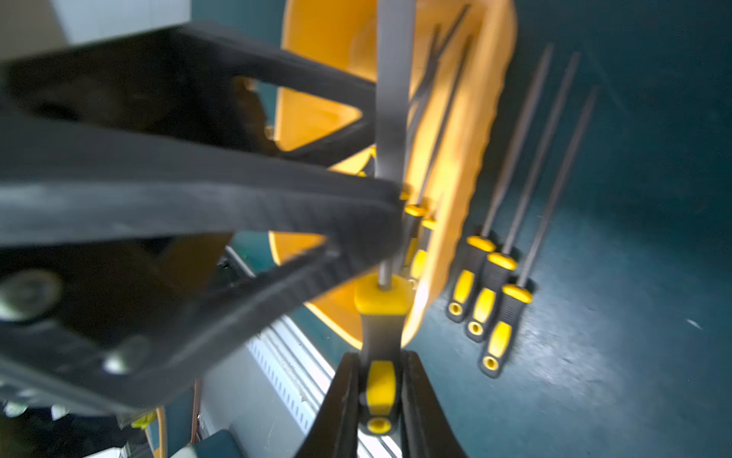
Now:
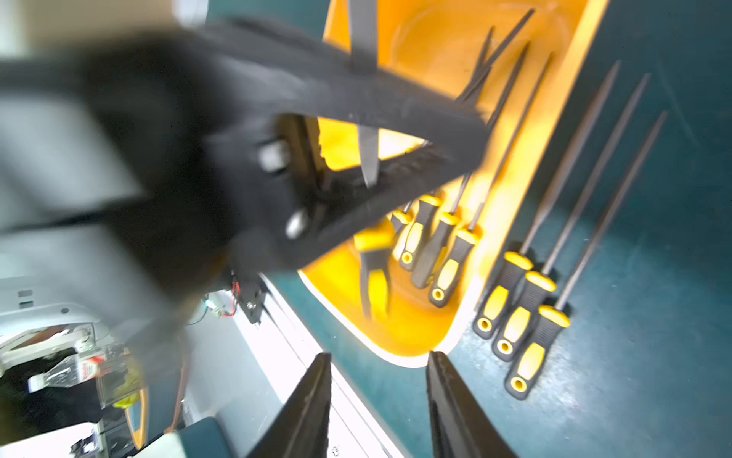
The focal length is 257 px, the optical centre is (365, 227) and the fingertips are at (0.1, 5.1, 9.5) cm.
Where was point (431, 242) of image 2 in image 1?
[402, 235]
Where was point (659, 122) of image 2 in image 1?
[592, 96]
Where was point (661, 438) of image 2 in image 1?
[626, 402]
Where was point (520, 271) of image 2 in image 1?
[482, 254]
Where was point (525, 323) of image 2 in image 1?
[491, 303]
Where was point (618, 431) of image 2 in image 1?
[587, 399]
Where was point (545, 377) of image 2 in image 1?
[517, 354]
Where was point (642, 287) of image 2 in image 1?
[594, 257]
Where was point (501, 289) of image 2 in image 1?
[467, 272]
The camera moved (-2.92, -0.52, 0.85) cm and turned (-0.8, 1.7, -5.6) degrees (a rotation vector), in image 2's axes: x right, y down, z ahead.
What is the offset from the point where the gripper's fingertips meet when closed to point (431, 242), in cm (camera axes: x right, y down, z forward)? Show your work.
Same point in image 1: (402, 235)
Lens distortion: small
With the camera's turn undone = (402, 235) rotated by (0.8, -1.7, 5.6) degrees = (393, 235)
Disparity in x = 393 - 431 = -38 px
Pixels from centre = 393 - 365 = 28 px
Depth = (focal length * move right - pixels from centre * move ahead) / disparity = (257 * (-2.92) - 28 * 0.85) / (-38) = (-750.44 - 23.8) / (-38) = -774.24 / (-38) = 20.4 cm
Right of the camera = (x - centre x) * depth / focal length = (431 - 365) * 20.4 / 257 = 5.2 cm
Down from the camera = (y - centre y) * depth / focal length = (242 - 227) * 20.4 / 257 = 1.2 cm
From the fingertips = (right, down, depth) - fingertips = (5.2, 1.2, 20.4) - (0.1, 5.1, 9.5) = (5.1, -3.9, 10.9) cm
Between the fingers? no
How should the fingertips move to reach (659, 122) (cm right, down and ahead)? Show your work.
Same point in image 1: (592, 96)
Lens distortion: small
With the camera's turn undone = (592, 96) rotated by (0.8, -1.7, 5.6) degrees = (592, 117)
Disparity in x = 592 - 659 = -67 px
Pixels from centre = 592 - 365 = 227 px
Depth = (focal length * move right - pixels from centre * move ahead) / disparity = (257 * (-2.92) - 227 * 0.85) / (-67) = (-750.44 - 192.95) / (-67) = -943.39 / (-67) = 14.1 cm
Right of the camera ≈ 16.2 cm
Down from the camera ≈ -5.4 cm
From the fingertips = (right, down, depth) - fingertips = (16.2, -5.4, 14.1) - (0.1, 5.1, 9.5) = (16.1, -10.5, 4.6) cm
Between the fingers? no
